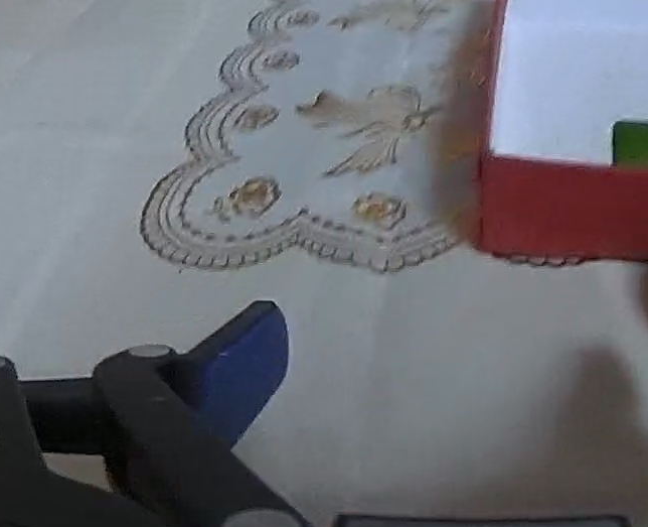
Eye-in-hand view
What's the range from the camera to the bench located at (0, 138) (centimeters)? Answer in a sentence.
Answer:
The depth of the bench located at (0, 138) is 31.2 cm.
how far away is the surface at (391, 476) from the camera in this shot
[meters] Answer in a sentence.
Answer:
The surface at (391, 476) sits 0.167 m from the camera.
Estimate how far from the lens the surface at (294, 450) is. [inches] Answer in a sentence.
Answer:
The range from the camera to the surface at (294, 450) is 6.9 in.
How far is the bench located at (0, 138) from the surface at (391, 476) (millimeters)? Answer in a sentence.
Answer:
The surface at (391, 476) lies at a distance from the bench located at (0, 138) of about 237 mm.
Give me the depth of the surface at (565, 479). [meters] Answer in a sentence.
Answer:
Seen from the camera, the surface at (565, 479) lies at a depth of 0.159 m.
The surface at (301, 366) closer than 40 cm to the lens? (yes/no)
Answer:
Yes
